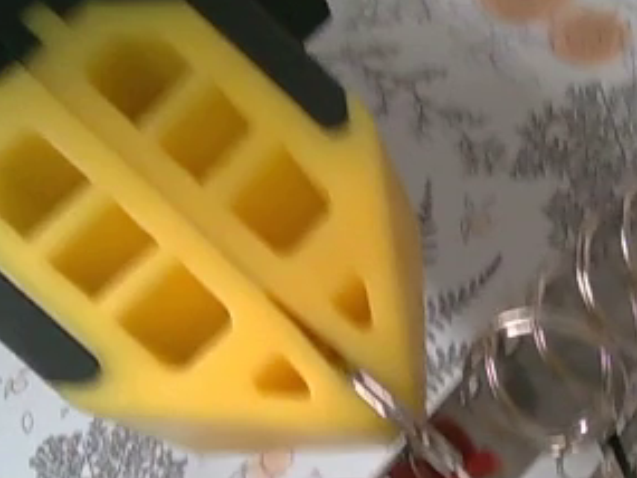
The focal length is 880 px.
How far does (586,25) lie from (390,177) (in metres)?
0.242

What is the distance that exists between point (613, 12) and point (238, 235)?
261 mm

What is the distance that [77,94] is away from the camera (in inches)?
4.42

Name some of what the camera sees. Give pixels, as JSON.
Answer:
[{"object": "keyring", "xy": [635, 282]}]

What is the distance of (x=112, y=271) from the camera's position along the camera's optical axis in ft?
0.376

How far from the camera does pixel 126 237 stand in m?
0.114

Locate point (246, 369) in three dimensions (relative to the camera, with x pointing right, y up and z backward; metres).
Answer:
(-0.008, -0.016, -0.106)

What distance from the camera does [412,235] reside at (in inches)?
4.76

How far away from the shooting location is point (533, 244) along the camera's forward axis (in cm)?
27.6

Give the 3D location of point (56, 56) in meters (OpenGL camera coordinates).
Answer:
(-0.031, 0.022, -0.113)

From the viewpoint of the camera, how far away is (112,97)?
0.377 ft

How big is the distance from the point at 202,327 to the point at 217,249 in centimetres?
1.3

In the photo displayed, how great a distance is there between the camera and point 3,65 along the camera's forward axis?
114mm

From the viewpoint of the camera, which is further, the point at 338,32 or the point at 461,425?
the point at 338,32

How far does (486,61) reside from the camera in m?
0.332

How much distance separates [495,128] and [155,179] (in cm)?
21.9

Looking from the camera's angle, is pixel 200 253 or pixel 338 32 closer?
pixel 200 253
